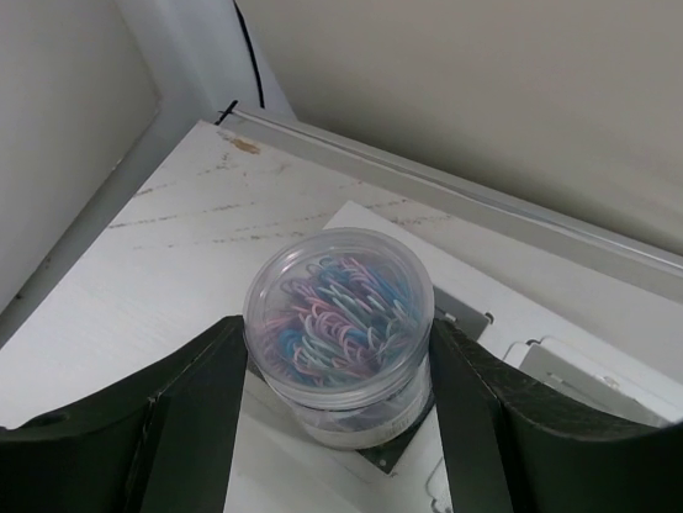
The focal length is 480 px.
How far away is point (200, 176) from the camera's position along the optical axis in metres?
0.420

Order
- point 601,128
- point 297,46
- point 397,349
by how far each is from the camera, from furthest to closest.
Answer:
point 297,46
point 601,128
point 397,349

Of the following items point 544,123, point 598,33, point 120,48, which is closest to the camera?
point 598,33

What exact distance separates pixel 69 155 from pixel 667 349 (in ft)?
1.649

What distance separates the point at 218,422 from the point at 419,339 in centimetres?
7.0

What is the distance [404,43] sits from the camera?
1.162 feet

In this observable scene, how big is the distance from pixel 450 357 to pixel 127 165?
0.481 m

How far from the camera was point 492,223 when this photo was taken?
38.0 centimetres

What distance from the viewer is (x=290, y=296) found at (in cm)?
16.9

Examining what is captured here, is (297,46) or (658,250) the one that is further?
(297,46)

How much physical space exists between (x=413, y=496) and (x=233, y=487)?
168mm

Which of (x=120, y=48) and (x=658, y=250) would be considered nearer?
(x=658, y=250)

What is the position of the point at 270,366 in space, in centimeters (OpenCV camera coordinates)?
(-2.2, 3.5, 15.3)

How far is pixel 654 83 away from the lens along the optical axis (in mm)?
266

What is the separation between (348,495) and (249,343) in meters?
0.068

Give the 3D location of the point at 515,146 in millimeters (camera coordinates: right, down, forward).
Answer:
(134, -85, 370)

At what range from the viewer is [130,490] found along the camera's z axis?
0.070 metres

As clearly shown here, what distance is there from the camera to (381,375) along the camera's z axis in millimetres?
148

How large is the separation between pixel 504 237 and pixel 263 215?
190mm

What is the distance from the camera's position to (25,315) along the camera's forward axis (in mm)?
423

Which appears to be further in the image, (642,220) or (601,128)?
(642,220)

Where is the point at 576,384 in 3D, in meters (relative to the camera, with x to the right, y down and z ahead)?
(0.093, 0.051, 0.185)

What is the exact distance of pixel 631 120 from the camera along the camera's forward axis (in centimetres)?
29.3
